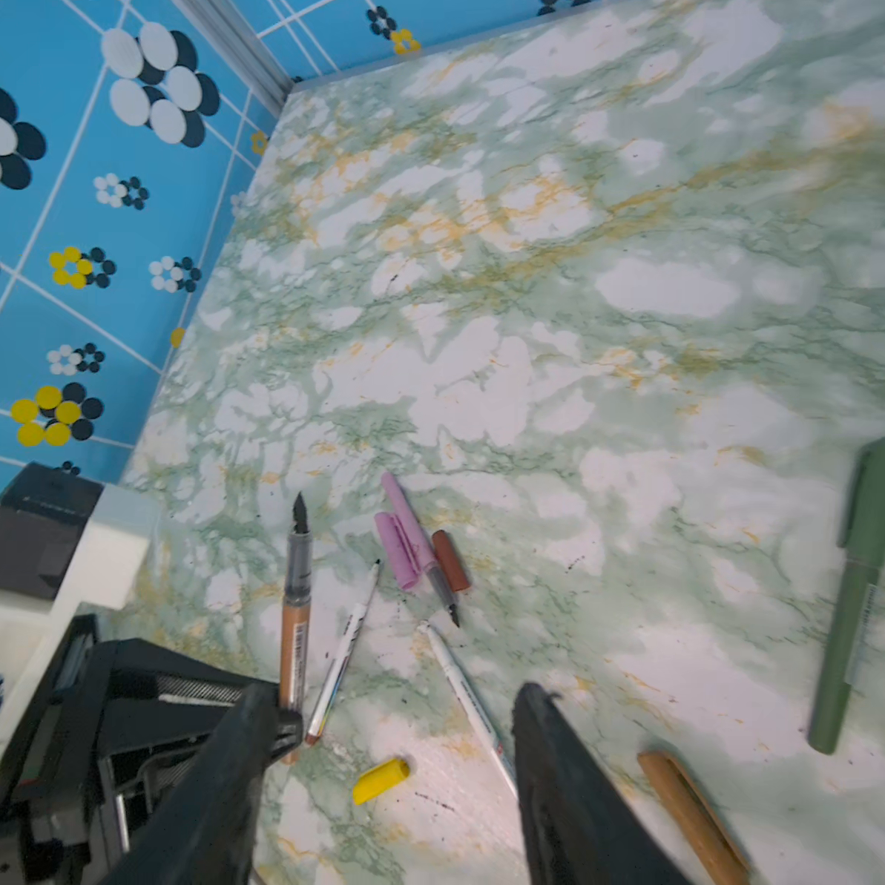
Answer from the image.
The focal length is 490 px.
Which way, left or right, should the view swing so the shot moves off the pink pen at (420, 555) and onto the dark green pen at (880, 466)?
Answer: Right.
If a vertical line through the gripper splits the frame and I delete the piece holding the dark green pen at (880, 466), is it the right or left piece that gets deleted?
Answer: Right.
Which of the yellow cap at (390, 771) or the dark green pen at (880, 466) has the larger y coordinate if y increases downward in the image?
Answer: The yellow cap.
